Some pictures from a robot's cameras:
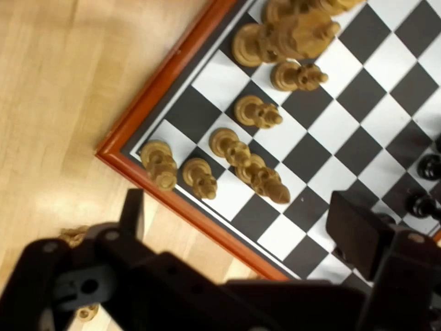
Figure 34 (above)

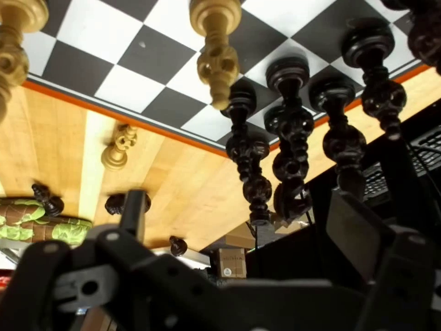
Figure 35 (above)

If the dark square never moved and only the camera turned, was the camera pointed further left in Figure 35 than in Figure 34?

no

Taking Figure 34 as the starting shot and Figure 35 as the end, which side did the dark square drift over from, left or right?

right

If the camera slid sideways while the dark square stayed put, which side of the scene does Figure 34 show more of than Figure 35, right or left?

left

